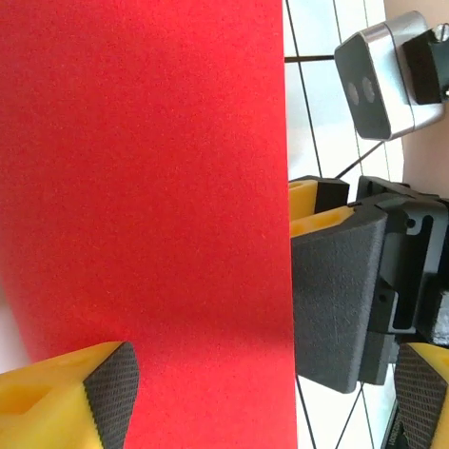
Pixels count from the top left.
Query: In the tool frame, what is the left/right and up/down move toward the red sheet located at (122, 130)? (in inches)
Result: left 1.2; up 2.1
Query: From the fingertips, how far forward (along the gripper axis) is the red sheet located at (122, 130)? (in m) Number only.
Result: 0.010
